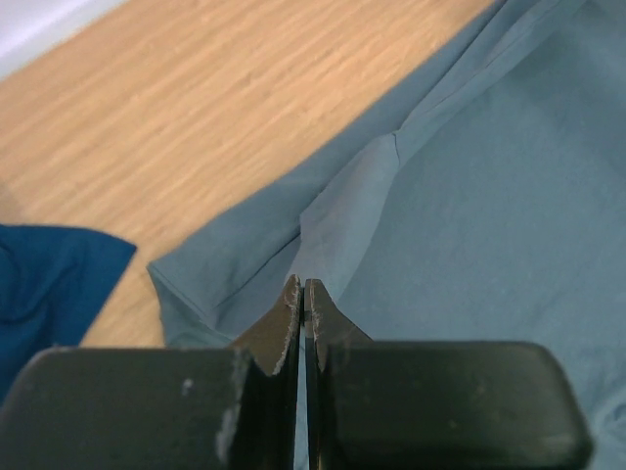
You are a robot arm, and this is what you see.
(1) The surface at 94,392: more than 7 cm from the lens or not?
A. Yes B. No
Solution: B.
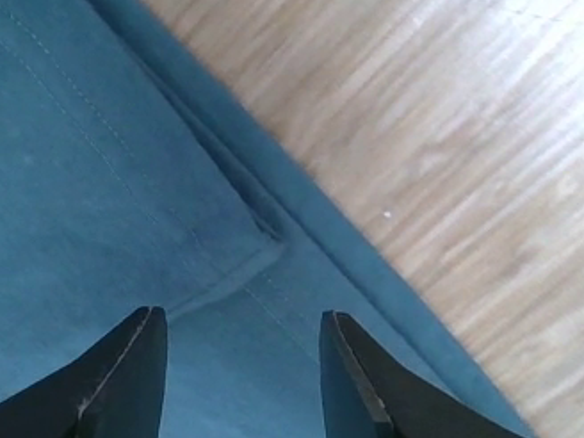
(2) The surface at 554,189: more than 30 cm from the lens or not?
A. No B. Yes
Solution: A.
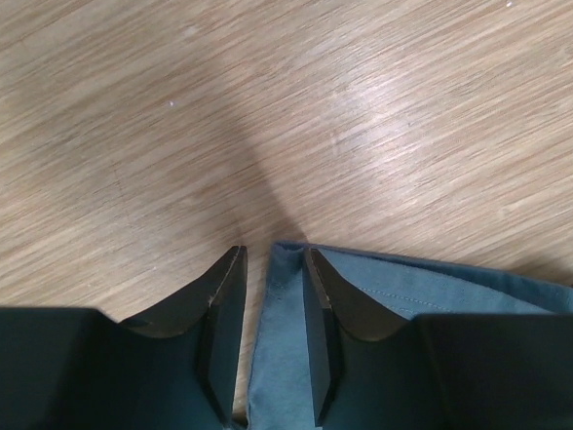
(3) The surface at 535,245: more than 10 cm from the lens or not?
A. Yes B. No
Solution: A.
